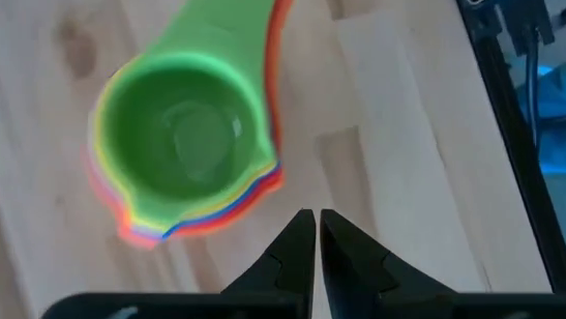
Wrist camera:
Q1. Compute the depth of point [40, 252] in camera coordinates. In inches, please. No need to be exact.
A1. 7in

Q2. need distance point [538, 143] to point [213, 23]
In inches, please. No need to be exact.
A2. 9in

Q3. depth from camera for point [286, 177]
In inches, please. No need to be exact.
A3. 8in

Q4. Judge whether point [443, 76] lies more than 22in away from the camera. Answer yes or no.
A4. no

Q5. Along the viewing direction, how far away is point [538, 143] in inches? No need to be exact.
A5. 9in

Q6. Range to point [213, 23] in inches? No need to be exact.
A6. 6in

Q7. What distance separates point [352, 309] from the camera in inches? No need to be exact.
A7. 3in

